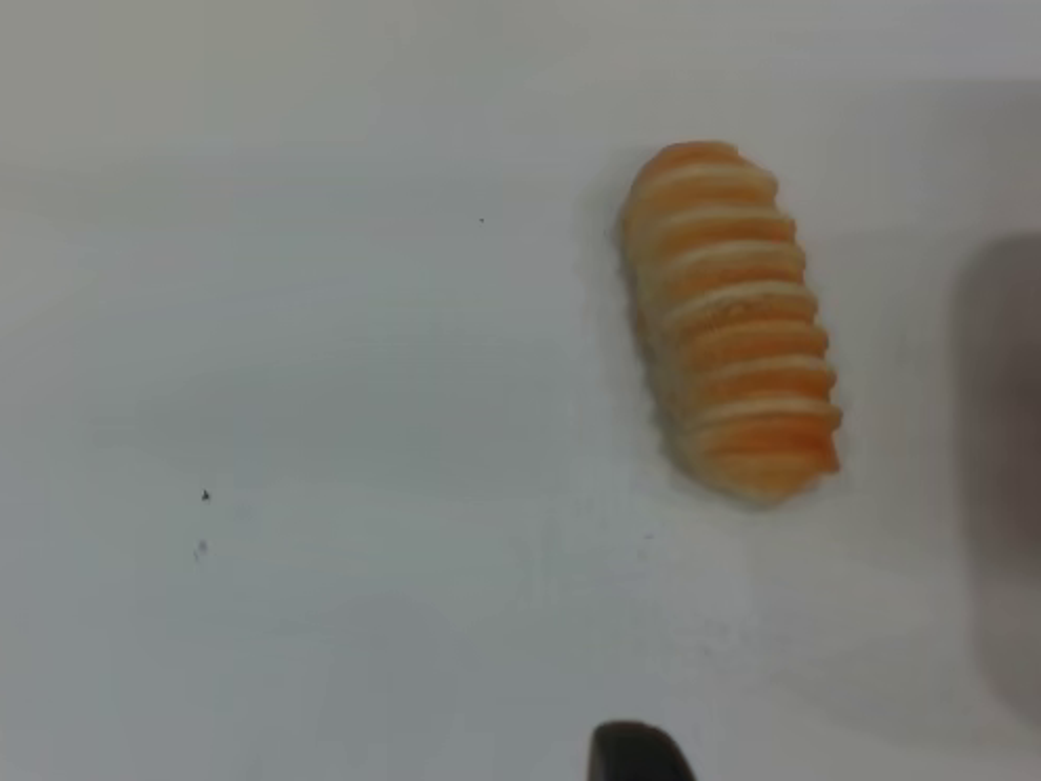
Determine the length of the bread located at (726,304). 0.148 metres
